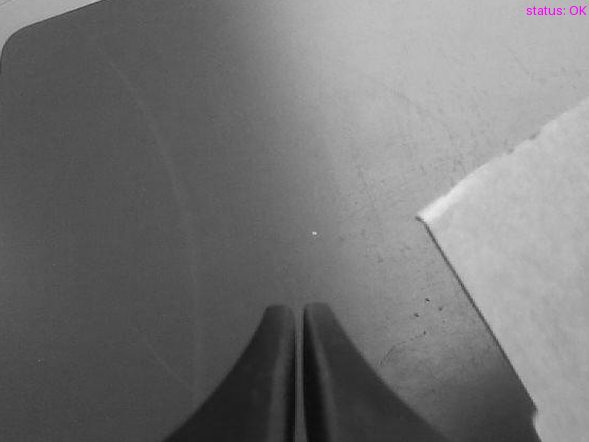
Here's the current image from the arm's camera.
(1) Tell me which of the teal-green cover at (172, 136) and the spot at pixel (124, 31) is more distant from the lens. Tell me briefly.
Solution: It would be the spot at pixel (124, 31).
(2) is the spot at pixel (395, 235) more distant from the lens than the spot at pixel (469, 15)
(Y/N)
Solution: N
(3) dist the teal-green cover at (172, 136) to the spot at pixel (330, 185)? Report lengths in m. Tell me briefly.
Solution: I'd say 0.164 metres.
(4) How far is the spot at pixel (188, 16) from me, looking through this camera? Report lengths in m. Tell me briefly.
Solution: Around 0.553 metres.
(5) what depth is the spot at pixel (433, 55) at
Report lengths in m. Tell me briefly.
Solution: About 0.461 metres.
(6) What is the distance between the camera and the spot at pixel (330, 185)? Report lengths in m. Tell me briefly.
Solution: Depth: 0.431 metres.
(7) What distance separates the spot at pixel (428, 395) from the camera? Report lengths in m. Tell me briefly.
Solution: The spot at pixel (428, 395) sits about 0.349 metres away.
